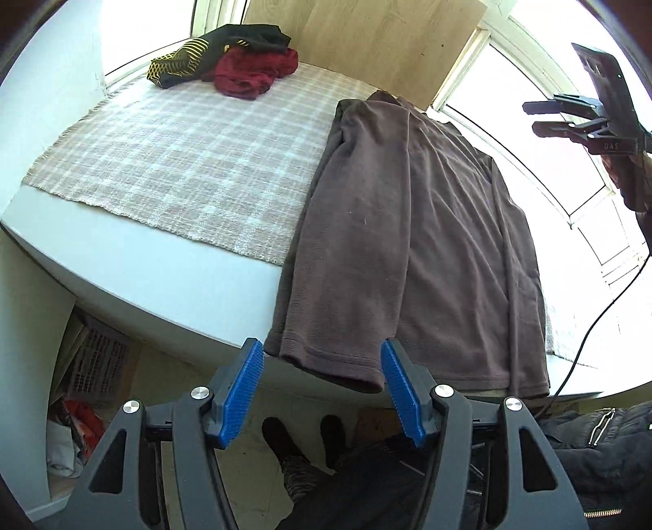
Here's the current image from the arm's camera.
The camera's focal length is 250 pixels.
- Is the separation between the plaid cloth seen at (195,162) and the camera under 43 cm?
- yes
